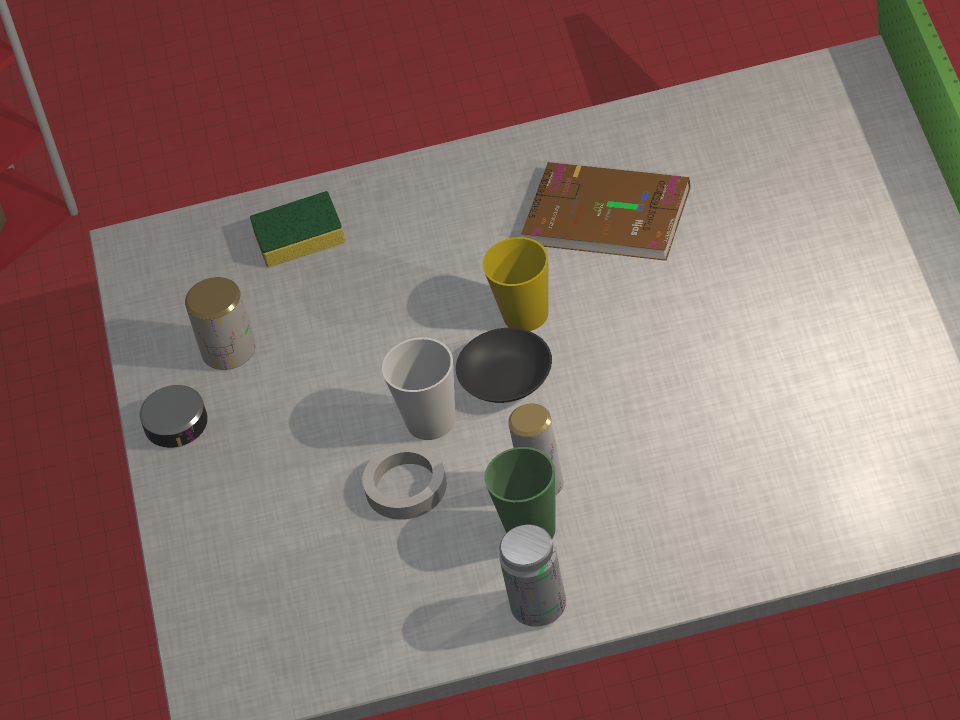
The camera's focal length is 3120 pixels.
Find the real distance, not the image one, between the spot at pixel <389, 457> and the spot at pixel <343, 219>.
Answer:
0.46 m
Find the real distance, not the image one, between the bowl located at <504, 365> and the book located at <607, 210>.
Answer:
0.29 m
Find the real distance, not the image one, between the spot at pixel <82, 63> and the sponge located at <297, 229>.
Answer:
1.46 m
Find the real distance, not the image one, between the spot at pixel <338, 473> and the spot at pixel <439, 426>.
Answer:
0.14 m
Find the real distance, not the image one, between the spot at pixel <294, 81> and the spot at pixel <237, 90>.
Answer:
0.10 m
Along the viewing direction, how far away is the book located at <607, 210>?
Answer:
4.21 m
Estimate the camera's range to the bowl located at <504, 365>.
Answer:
4.07 m
